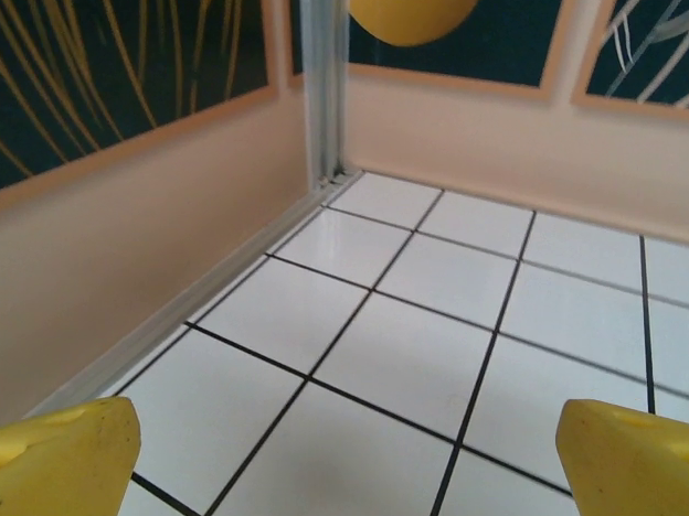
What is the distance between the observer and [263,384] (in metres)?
0.280

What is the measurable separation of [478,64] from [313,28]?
18.3 centimetres

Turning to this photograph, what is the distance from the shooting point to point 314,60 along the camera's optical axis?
0.497m

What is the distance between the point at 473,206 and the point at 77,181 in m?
0.363

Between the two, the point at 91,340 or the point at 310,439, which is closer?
the point at 310,439

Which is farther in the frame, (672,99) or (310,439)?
(672,99)

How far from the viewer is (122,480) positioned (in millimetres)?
88

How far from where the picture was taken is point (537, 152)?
1.534ft

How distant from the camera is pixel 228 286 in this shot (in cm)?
35.8

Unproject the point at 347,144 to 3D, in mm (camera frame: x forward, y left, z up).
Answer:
(572, -3, 148)

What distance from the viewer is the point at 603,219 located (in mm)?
463

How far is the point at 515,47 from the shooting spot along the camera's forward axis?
431 mm

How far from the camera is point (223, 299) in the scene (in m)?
0.345

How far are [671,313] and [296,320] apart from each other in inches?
11.42

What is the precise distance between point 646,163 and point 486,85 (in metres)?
0.175

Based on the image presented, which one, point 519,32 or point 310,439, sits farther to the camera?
point 519,32

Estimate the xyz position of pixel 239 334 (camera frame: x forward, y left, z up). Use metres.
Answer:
(0.314, 0.076, -0.055)
